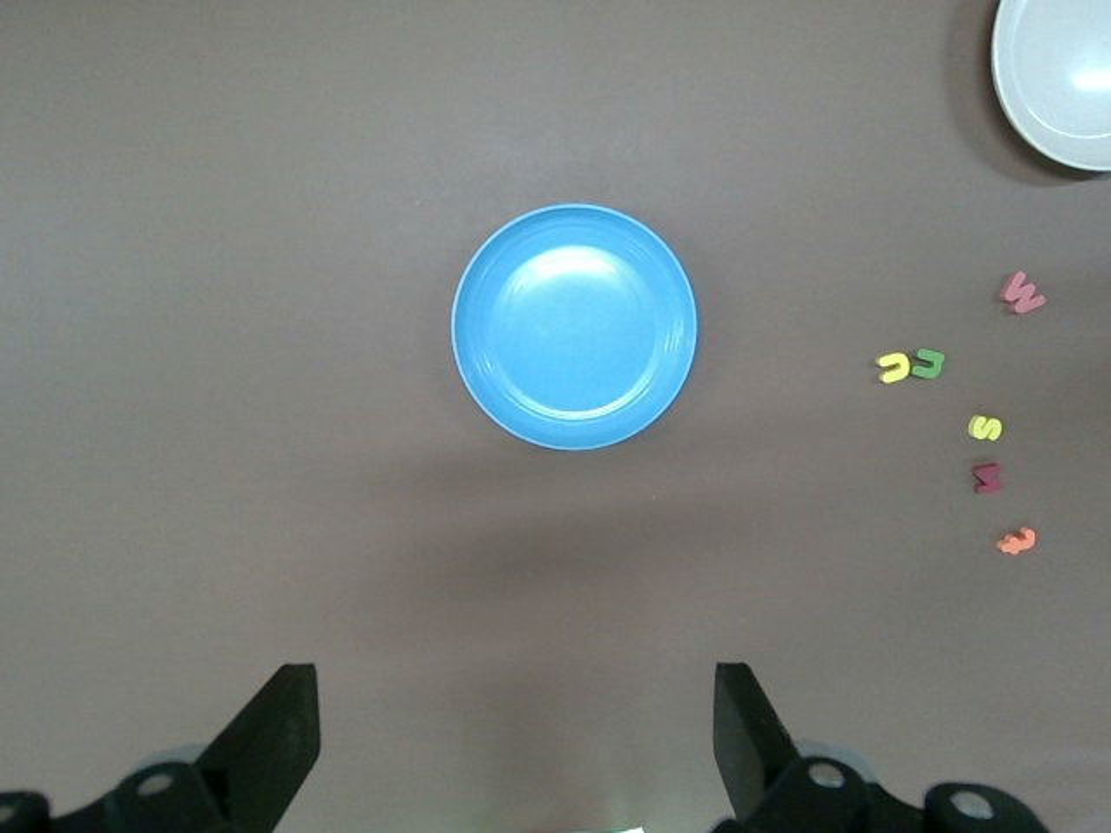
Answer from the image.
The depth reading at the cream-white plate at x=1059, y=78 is 52.1 cm.
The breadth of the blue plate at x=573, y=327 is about 19.7 cm.
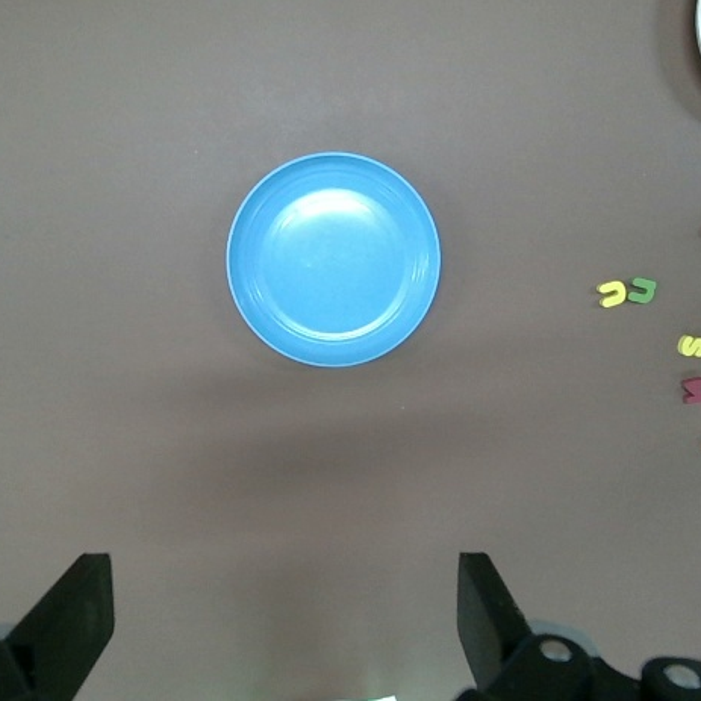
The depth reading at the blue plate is 56.1 cm.
